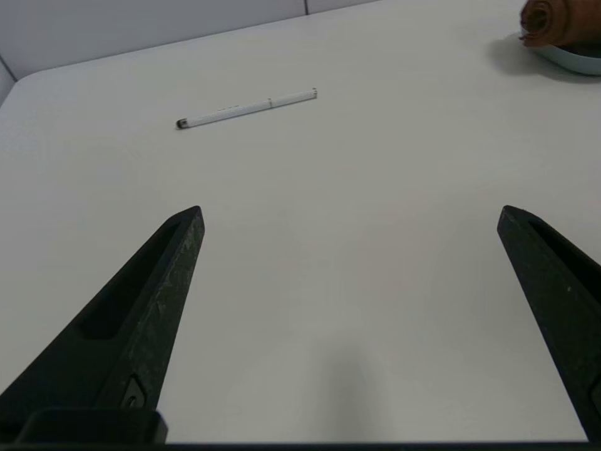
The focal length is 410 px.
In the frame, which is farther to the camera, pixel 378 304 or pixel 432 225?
pixel 432 225

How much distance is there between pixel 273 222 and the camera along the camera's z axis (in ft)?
0.957

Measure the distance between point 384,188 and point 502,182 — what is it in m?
0.084

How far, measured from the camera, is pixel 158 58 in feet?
1.755

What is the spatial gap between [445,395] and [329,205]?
15.0cm

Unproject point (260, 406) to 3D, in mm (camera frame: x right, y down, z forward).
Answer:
(-20, 91, 202)

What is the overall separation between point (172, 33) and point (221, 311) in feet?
1.530

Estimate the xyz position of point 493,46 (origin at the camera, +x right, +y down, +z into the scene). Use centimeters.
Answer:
(21.1, -19.5, 43.0)

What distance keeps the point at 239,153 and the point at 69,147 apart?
0.598ft

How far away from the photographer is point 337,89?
0.410 m

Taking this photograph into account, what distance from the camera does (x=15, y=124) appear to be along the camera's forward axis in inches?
18.00

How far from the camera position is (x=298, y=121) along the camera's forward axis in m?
0.379

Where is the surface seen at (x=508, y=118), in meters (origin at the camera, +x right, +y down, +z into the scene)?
(0.178, -0.091, 0.337)

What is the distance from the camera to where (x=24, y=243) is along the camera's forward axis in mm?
315

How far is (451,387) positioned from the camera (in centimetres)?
19.3

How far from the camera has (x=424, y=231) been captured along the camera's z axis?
264 millimetres

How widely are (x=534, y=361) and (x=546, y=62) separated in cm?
33.0

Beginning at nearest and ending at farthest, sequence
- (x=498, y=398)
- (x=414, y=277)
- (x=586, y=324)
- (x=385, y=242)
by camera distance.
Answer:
1. (x=586, y=324)
2. (x=498, y=398)
3. (x=414, y=277)
4. (x=385, y=242)

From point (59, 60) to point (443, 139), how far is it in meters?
0.523

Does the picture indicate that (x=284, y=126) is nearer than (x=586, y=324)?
No

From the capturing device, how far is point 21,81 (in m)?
0.544

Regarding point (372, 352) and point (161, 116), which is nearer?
point (372, 352)

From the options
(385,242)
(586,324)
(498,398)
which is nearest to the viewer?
(586,324)
